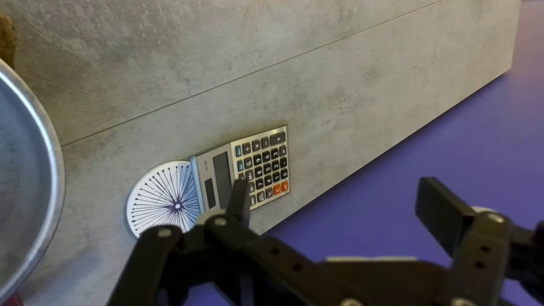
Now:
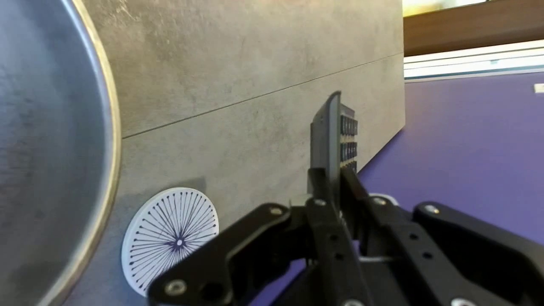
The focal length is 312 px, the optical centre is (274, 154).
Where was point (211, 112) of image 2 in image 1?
[208, 91]
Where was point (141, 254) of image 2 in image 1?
[142, 215]
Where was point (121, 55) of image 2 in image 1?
[107, 53]
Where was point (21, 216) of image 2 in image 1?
[14, 204]
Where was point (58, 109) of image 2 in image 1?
[19, 133]
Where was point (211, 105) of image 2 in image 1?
[209, 84]
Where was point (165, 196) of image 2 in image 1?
[161, 170]
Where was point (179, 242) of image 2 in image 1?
[177, 206]
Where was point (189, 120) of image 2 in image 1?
[184, 101]
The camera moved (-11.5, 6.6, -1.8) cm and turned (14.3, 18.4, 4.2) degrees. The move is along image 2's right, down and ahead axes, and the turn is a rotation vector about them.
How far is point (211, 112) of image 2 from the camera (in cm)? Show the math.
In image 1: (208, 91)
Lens distortion: small
With the camera's turn undone = (208, 91) rotated by (-14.3, -18.4, -4.2) degrees = (91, 177)
Disparity in x = 91 − 211 = -120 px
Pixels from centre = 91 − 274 = -183 px
Depth = (focal length × move right − pixels from centre × move ahead) / disparity = (312 × (-11.5) − (-183) × (-1.8)) / (-120) = (-3588 − 329.4) / (-120) = -3917.4 / (-120) = 32.6 cm
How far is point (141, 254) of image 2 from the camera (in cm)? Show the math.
In image 1: (142, 215)
Lens distortion: small
With the camera's turn undone = (142, 215) rotated by (-14.3, -18.4, -4.2) degrees = (-14, 347)
Disparity in x = -14 − 141 = -155 px
Pixels from centre = -14 − 274 = -288 px
Depth = (focal length × move right − pixels from centre × move ahead) / disparity = (312 × (-11.5) − (-288) × (-1.8)) / (-155) = (-3588 − 518.4) / (-155) = -4106.4 / (-155) = 26.5 cm
